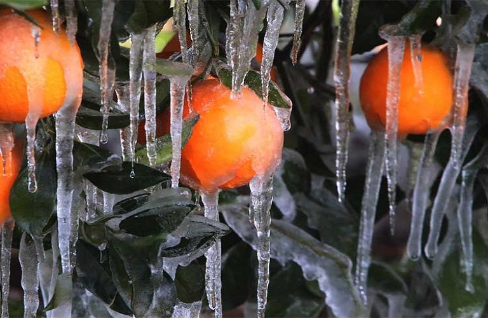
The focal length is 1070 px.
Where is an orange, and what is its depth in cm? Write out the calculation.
Position in the image: (410, 94)
Endpoints: (361, 98), (451, 86)
Span in pixels = √((451 - 361)² + (98 - 86)²) = 91 px
True span ≈ 7.4 cm
Depth = focal length · true span / span in pixels = 1070 · 7.4 / 91 = 87.0 cm
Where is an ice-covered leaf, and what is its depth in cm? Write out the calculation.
Position in the image: (126, 179)
Endpoints: (85, 177), (169, 176)
Span in pixels = √((169 - 85)² + (177 - 176)²) = 84 px
True span ≈ 5.6 cm
Depth = focal length · true span / span in pixels = 1070 · 5.6 / 84 = 71.3 cm
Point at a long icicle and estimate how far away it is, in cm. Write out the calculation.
Position in the image: (455, 144)
Endpoints: (433, 256), (471, 44)
Span in pixels = √((471 - 433)² + (256 - 44)²) = 215 px
True span ≈ 17.8 cm
Depth = focal length · true span / span in pixels = 1070 · 17.8 / 215 = 88.6 cm
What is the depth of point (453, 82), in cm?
86.5
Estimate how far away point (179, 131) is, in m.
0.714
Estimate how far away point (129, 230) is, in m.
0.714
